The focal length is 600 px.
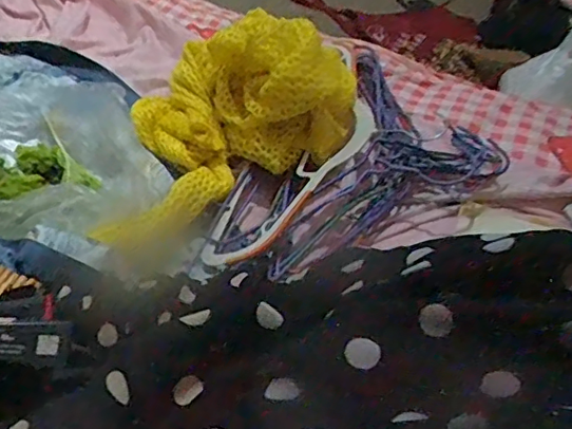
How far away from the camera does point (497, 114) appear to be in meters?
0.785

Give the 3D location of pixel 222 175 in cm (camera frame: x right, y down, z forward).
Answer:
(-7.0, -4.2, 65.5)

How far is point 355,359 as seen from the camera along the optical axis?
0.219 meters

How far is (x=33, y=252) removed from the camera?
517 millimetres

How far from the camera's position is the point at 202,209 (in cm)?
61.3

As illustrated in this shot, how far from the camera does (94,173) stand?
2.135ft

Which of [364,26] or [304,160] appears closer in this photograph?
[304,160]

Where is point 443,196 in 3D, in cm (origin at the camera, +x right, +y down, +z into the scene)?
(17.4, -2.0, 66.2)

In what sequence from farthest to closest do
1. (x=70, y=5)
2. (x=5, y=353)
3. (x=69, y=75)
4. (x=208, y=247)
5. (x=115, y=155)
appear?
(x=70, y=5)
(x=69, y=75)
(x=115, y=155)
(x=208, y=247)
(x=5, y=353)

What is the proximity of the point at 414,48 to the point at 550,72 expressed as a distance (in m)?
0.590

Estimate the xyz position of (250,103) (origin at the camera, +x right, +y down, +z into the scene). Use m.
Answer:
(-0.038, -0.120, 0.647)

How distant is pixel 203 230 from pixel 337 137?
19.4 centimetres

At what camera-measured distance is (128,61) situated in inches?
32.60

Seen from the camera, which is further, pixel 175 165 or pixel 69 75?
pixel 69 75

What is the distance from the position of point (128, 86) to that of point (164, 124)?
0.121 meters

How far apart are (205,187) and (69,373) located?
1.051 ft

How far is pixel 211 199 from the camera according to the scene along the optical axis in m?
0.620

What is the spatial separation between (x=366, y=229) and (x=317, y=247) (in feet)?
0.194

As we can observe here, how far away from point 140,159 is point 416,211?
1.003 ft

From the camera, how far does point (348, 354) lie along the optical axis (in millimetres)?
220

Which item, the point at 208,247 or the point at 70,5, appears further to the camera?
the point at 70,5

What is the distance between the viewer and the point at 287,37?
639 millimetres

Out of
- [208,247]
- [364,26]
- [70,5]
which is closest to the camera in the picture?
[208,247]
